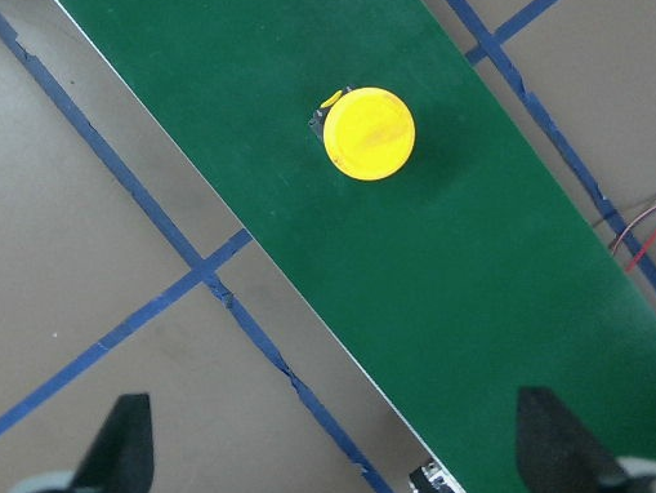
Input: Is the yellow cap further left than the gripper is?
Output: no
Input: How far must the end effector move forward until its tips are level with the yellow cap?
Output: 12.6 cm ahead.
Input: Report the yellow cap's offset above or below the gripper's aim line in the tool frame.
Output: 7.1 cm up relative to the gripper axis.
